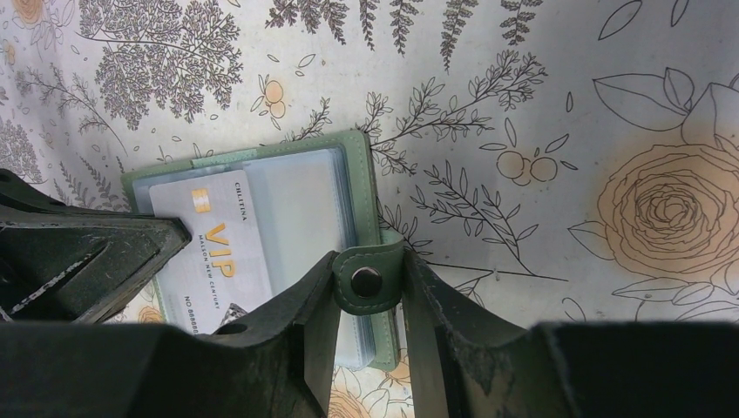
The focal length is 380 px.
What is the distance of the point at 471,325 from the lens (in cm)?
7.6

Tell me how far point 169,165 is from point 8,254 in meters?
0.080

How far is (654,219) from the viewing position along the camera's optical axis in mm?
111

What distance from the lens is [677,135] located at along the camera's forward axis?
4.12 inches

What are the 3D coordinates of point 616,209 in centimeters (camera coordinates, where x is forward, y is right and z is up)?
(11.5, 7.5, 0.1)

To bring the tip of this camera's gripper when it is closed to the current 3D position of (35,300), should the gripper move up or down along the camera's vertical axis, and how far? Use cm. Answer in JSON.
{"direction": "down", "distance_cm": 2.2}

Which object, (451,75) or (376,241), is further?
(376,241)

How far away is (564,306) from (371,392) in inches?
3.84

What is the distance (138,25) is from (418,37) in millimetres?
160

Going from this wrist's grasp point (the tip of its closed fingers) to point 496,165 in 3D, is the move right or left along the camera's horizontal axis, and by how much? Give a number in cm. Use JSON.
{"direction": "right", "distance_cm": 4.3}

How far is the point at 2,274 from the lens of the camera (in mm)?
168

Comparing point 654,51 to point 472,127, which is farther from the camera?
point 472,127

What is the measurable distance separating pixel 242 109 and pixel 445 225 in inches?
4.28

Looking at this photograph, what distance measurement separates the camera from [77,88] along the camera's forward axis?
236 mm

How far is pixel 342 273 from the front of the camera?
0.443ft

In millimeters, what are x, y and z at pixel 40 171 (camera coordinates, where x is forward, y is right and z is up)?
(282, -252, 32)

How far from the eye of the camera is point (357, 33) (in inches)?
5.59

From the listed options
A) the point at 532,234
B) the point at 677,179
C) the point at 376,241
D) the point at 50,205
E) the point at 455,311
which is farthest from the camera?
the point at 50,205

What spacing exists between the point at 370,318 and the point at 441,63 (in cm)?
10.6

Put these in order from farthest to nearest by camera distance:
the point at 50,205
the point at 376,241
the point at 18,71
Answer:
the point at 18,71 > the point at 50,205 > the point at 376,241

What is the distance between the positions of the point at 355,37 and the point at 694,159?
0.116 metres

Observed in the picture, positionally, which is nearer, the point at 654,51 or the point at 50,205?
the point at 654,51

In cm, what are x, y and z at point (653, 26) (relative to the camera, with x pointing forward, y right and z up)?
(10.2, 7.7, 5.1)

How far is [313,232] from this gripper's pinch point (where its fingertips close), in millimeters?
29

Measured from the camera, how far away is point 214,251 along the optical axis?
189 millimetres

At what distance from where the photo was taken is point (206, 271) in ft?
0.638

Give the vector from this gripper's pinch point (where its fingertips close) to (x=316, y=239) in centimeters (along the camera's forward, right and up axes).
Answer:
(1.1, -2.3, 0.7)
